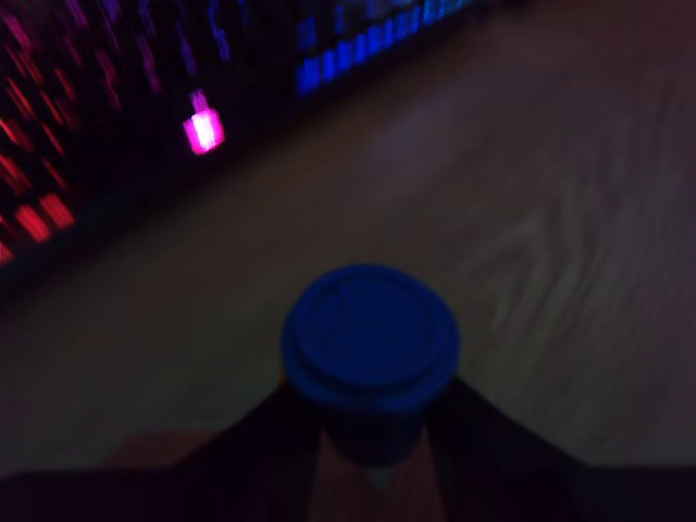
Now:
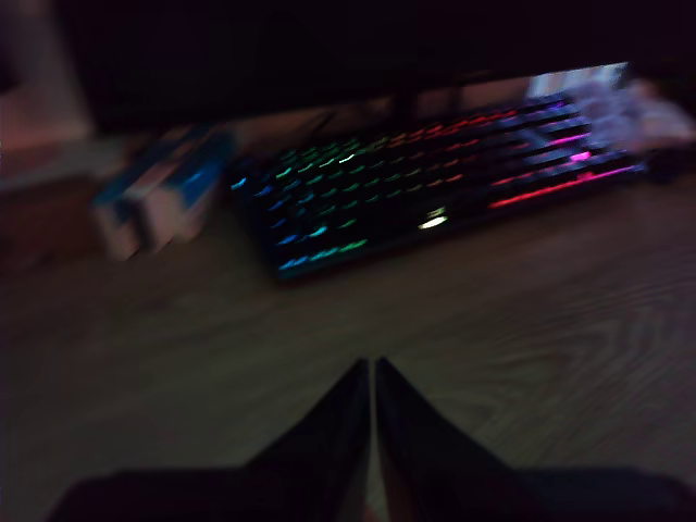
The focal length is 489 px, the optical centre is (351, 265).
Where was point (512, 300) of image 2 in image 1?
[374, 233]
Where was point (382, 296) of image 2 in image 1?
[139, 299]
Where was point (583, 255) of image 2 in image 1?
[455, 129]
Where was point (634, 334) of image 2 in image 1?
[567, 230]
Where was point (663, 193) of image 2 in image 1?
[526, 21]
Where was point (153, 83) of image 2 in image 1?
out of view
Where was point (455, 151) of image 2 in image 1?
[215, 7]
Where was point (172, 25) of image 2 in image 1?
out of view
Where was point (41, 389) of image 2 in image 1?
out of view
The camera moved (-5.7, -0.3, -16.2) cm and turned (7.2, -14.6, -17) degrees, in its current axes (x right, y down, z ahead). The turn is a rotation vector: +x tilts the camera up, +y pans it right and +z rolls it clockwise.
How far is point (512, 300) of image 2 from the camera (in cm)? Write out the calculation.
Match in image 1: (374, 233)
Lens distortion: small
Corrected for the turn = (374, 233) rotated by (-7.2, 14.6, 17) degrees = (501, 322)
Shift in y = 322 - 300 = 22 px
Pixels from centre = 322 - 265 = 57 px
Depth = (focal length · move down - pixels from centre · move ahead) / shift = (489 · (-0.3) - 57 · (-16.2)) / 22 = (-146.7 - (-923.4)) / 22 = 776.7 / 22 = 35.3 cm
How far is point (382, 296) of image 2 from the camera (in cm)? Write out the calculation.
Match in image 1: (139, 299)
Lens distortion: small
Corrected for the turn = (139, 299) rotated by (-7.2, 14.6, 17) degrees = (263, 314)
Shift in x = 263 - 382 = -119 px
Pixels from centre = 263 - 351 = -88 px
Depth = (focal length · move right - pixels from centre · move ahead) / shift = (489 · (-5.7) - (-88) · (-16.2)) / (-119) = (-2787.3 - 1425.6) / (-119) = -4212.9 / (-119) = 35.4 cm
